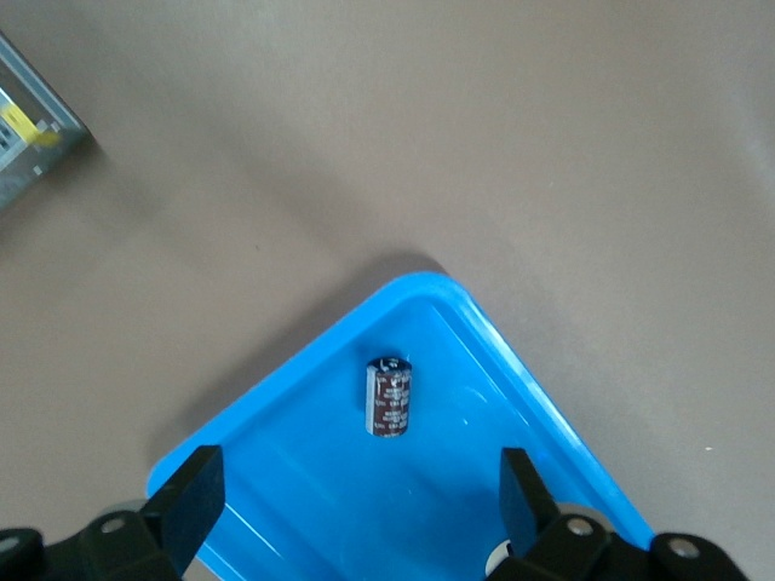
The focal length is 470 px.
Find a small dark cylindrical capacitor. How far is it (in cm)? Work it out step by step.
Position in the image: (390, 397)
Edges: (388, 357), (388, 437)
Apparent span = 437 − 357 = 80 px
True span ≈ 5.2 cm
Distance from the camera = focal length × true span ÷ apparent span = 470 × 5.2 ÷ 80 = 30.6 cm
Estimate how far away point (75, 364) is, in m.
0.33
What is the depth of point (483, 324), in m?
0.29
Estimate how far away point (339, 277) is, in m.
0.31
